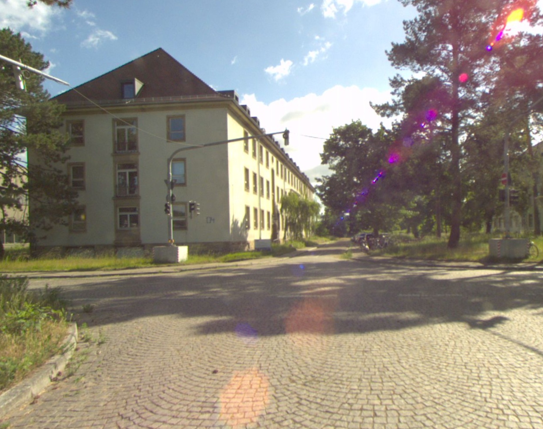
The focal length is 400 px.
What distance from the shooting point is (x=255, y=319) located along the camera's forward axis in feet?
26.3

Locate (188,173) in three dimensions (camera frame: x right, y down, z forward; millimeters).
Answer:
(-6194, -3179, 33057)

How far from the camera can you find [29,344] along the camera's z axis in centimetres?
626

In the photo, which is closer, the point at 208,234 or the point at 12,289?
the point at 12,289

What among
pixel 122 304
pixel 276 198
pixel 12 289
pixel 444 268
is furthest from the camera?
pixel 276 198

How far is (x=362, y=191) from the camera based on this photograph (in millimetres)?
36246

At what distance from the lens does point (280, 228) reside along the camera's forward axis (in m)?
51.5

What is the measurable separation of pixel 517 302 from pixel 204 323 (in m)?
6.97

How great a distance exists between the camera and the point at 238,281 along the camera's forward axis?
47.6ft

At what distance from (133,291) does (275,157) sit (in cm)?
3842

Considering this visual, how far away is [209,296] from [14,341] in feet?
18.0

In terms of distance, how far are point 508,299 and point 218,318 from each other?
6758 mm

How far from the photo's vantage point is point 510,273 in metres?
14.8

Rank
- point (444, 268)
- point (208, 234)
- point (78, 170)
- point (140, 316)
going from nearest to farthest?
point (140, 316) → point (444, 268) → point (208, 234) → point (78, 170)

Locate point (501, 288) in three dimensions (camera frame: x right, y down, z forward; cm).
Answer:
(654, 208, 1040)

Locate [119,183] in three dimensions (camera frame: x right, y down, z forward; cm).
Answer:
(-1235, -252, 3620)

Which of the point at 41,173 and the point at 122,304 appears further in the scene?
the point at 41,173

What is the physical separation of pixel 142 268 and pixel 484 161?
20188 mm

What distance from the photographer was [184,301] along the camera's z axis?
10.6 metres

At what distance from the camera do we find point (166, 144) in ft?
110

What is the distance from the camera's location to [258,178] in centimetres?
4125

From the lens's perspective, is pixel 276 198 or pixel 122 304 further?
pixel 276 198

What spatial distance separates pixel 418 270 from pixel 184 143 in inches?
886
